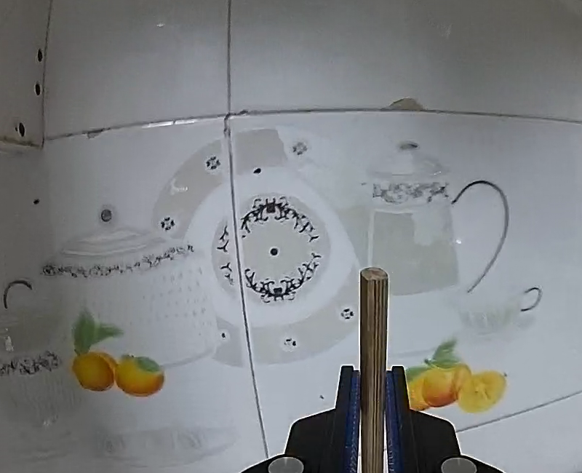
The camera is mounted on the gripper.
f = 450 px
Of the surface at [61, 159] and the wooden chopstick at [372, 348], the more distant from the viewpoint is the surface at [61, 159].
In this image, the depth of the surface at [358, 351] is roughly 302 mm.
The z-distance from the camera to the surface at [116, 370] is 278 mm.
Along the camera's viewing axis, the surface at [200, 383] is 287 mm out.
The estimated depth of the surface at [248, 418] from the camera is 295 mm.
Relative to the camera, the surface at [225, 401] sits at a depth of 291 mm.
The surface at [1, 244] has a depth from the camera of 257 mm.
